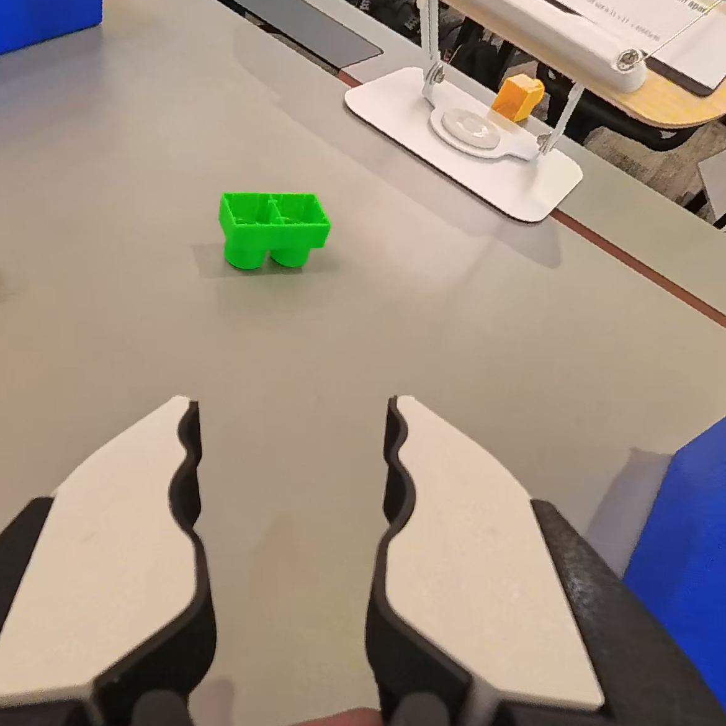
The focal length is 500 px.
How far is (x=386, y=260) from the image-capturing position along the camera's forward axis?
396 mm

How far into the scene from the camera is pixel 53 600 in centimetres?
6.1

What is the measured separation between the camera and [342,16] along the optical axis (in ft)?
2.210

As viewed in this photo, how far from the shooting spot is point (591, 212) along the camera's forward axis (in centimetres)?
55.5

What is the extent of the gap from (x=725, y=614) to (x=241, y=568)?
184 millimetres

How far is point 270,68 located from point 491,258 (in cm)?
29.2

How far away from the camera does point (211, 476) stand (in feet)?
0.772

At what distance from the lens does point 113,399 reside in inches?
9.57

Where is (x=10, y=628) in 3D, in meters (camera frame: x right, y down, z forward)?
(-0.048, 0.036, 0.057)

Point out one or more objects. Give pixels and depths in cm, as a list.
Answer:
- small orange block (517,97): 61.4 cm
- grey table (280,358): 30.0 cm

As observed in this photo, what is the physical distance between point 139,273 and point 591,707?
1.023ft

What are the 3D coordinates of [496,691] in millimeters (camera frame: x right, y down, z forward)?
(16, 41, 58)

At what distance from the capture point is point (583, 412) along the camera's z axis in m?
0.362

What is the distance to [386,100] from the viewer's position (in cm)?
55.6
